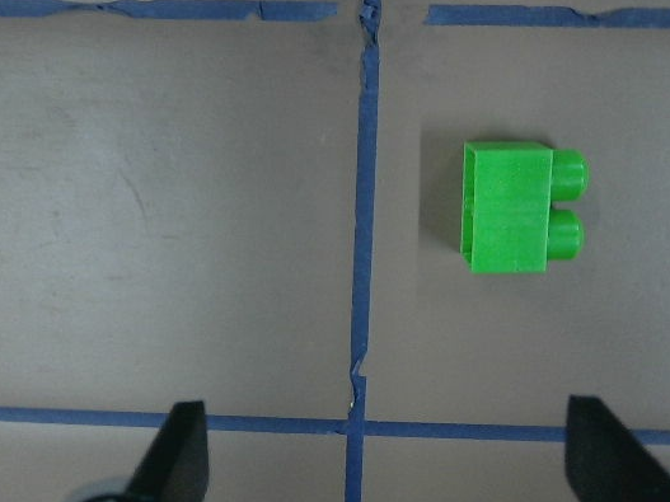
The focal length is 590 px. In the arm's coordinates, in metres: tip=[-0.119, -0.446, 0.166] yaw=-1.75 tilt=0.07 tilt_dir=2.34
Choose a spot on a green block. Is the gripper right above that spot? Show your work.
Green block: at (512, 230)
Spot straight below the gripper: (373, 251)
Offset right in the image ≈ 0.068 m
Offset up in the image ≈ 0.018 m
Image right, in the arm's axes = (cos(yaw), sin(yaw)) = (cos(-1.75), sin(-1.75)) = (-0.178, -0.984)
Image up, in the arm's axes = (-sin(yaw), cos(yaw)) = (0.984, -0.178)
Move = offset right × image right + offset up × image up = 0.068 × (-0.178, -0.984) + 0.018 × (0.984, -0.178) = (0.006, -0.070) m
New position = tip + move = (-0.119, -0.446) + (0.006, -0.070) = (-0.113, -0.516) m
Length of the move = √(0.006² + (-0.070)²) = 0.070 m
Lined up (within 0.02 m)? 0.070 ≥ 0.02, so no
